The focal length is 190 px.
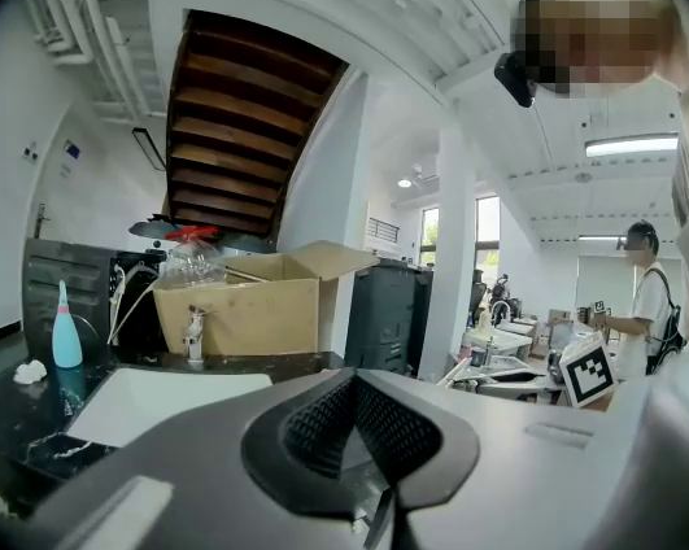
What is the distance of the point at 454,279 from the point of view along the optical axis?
1281mm

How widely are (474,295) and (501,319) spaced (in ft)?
2.529

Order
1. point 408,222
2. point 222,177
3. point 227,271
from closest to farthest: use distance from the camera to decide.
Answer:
point 227,271 < point 222,177 < point 408,222

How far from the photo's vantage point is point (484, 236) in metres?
5.596

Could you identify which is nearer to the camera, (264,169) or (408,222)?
(264,169)

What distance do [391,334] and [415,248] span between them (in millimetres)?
6252

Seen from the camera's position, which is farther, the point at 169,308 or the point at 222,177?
the point at 222,177

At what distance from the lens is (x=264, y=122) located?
133.9 centimetres

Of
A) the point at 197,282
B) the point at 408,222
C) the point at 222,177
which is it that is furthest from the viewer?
the point at 408,222

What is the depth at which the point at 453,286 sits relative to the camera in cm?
128.4

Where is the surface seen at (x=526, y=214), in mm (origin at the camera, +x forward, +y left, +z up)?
(2707, -3307, 1129)

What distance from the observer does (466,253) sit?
1267mm

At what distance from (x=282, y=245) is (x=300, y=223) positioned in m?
0.598

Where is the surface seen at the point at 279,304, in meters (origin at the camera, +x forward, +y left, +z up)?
(0.620, 0.212, -0.095)

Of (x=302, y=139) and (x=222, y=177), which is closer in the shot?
(x=302, y=139)

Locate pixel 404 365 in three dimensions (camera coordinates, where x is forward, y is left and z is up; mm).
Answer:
(1400, -461, -704)

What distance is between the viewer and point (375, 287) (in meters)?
1.188

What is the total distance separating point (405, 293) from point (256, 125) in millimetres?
1863

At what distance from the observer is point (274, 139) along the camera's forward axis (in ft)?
5.115

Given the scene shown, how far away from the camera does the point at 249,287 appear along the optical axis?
1.868 ft

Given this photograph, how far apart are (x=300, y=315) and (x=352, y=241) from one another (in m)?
0.526

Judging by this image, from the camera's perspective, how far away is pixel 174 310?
48.2 cm

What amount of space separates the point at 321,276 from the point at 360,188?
626 millimetres
